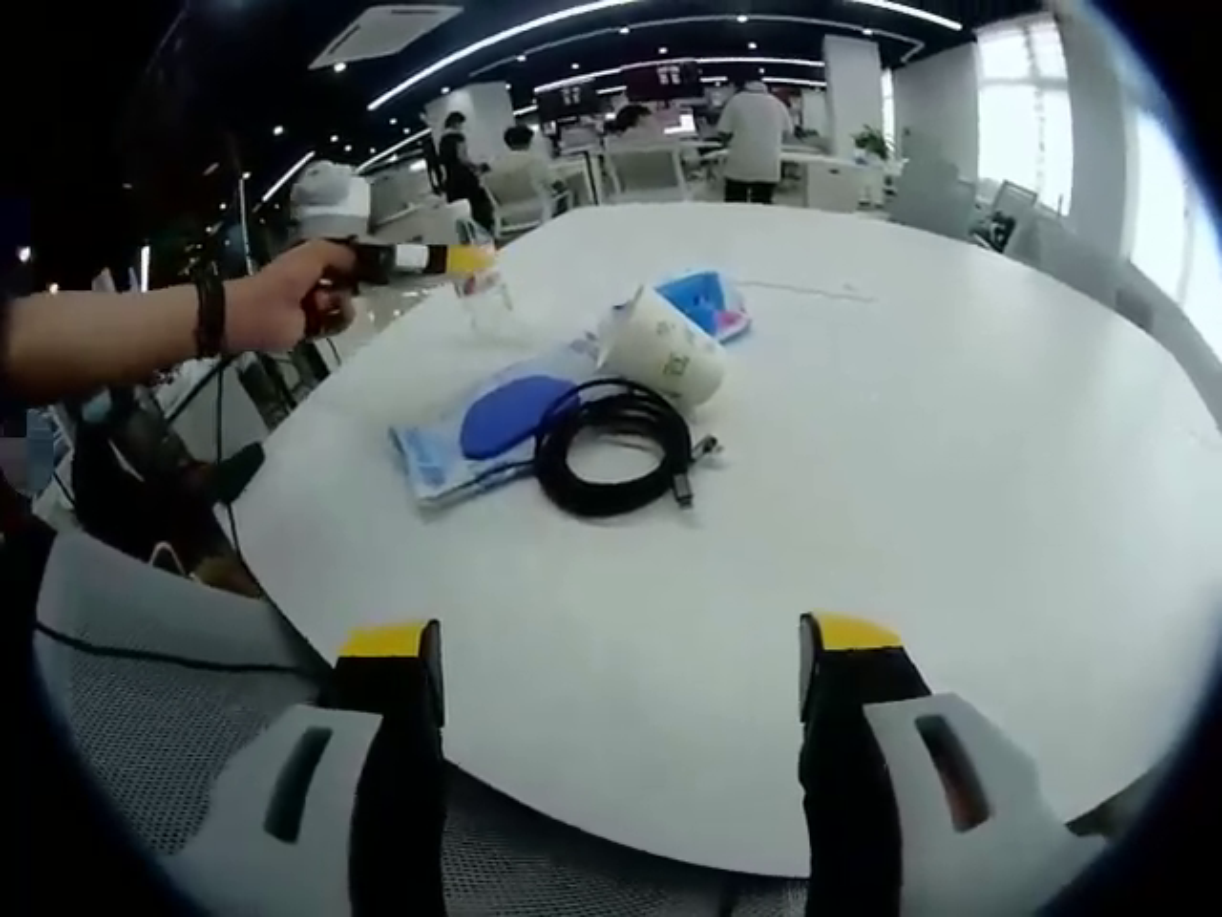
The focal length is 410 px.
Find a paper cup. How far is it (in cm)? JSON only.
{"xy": [655, 344], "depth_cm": 26.9}
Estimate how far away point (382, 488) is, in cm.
30.5
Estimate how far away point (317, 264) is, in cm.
22.6
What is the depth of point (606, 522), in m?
0.251
